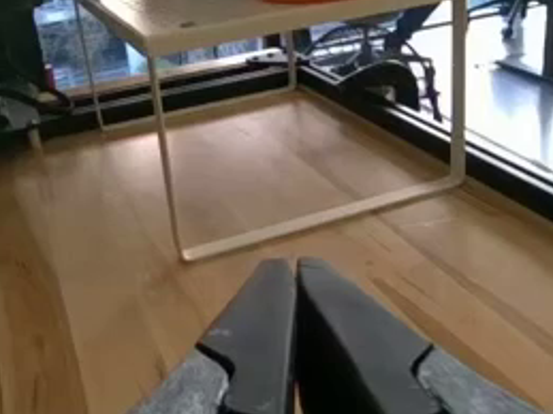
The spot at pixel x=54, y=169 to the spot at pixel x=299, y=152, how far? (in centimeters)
22.7 cm

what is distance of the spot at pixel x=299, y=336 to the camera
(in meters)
0.087 m

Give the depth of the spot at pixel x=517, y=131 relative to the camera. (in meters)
2.663 m

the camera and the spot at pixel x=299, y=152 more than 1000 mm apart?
no

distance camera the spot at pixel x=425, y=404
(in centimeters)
6.6 cm

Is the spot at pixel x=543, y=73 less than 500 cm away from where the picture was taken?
yes

